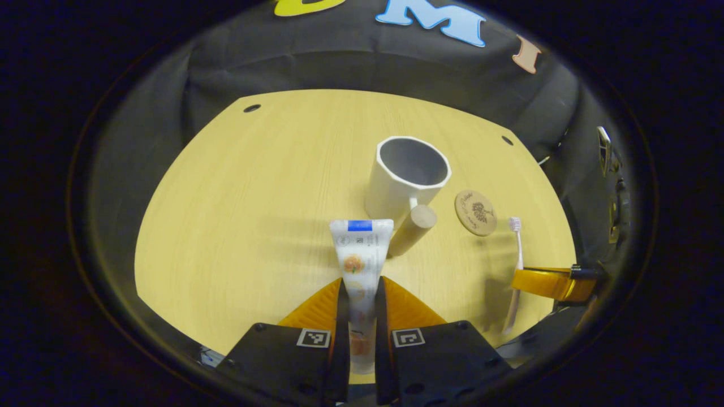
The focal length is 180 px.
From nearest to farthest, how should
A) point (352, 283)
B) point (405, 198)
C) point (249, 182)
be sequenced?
point (352, 283) < point (405, 198) < point (249, 182)

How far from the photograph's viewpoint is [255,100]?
45.5cm

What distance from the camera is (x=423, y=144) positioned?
0.203 metres

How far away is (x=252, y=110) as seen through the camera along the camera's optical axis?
409 millimetres

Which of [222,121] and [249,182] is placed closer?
[249,182]

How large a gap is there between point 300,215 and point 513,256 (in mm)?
390

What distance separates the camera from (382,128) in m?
0.387

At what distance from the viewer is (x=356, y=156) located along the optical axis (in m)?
0.324

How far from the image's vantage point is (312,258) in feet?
0.721

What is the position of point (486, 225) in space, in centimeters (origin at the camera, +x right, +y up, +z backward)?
(22.8, -3.5, -27.3)

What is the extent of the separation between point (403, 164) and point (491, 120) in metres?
0.686

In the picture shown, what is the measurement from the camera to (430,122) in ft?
1.441

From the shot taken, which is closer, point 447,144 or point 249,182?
point 249,182

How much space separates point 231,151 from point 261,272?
305 mm

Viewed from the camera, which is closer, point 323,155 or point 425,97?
point 323,155

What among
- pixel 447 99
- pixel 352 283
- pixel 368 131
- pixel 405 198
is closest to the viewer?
pixel 352 283

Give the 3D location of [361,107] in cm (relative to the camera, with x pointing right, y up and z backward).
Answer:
(-0.1, 32.5, -43.8)

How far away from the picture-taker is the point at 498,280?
219 mm

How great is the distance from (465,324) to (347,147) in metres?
0.348

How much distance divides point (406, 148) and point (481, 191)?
8.77 inches

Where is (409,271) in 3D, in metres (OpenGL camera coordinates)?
(0.064, -0.096, -0.223)

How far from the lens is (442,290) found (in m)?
0.210

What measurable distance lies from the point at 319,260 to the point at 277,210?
0.351 ft
